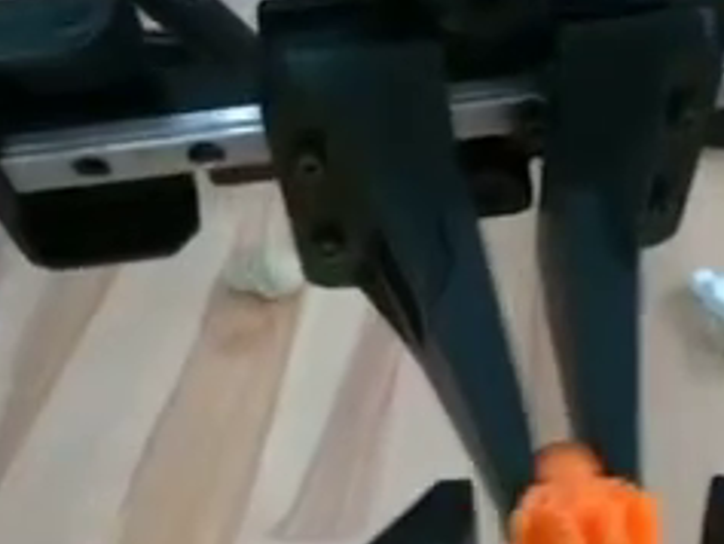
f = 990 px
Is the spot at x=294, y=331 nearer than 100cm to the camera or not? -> Yep
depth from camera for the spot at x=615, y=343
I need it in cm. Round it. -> 15cm
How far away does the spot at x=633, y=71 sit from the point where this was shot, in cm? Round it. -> 16cm
